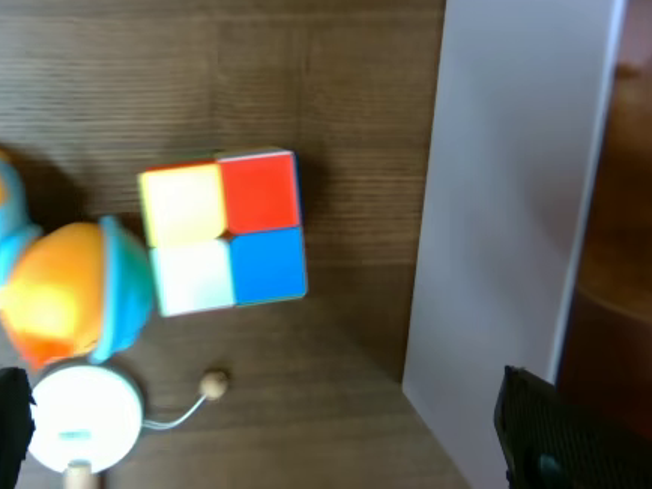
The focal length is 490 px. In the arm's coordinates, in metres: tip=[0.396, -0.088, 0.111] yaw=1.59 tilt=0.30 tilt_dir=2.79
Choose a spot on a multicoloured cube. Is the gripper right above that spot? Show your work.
Multicoloured cube: pixel (221, 202)
Spot straight below the gripper: (241, 280)
Error right in the picture ≈ -0.005 m
Error up in the picture ≈ 0.027 m
Picture right, in the arm's axes = (cos(yaw), sin(yaw)) = (cos(1.59), sin(1.59)) = (-0.019, 1.000)
Picture up, in the arm's axes = (-sin(yaw), cos(yaw)) = (-1.000, -0.019)
Move = error right · picture right + error up · picture up = -0.005 · (-0.019, 1.000) + 0.027 · (-1.000, -0.019) = (-0.027, -0.006) m
New position = tip + move = (0.396, -0.088) + (-0.027, -0.006) = (0.369, -0.094) m
Length of the move = √((-0.027)² + (-0.006)²) = 0.028 m
Lined up (within 0.02 m)? 0.028 ≥ 0.02, so no
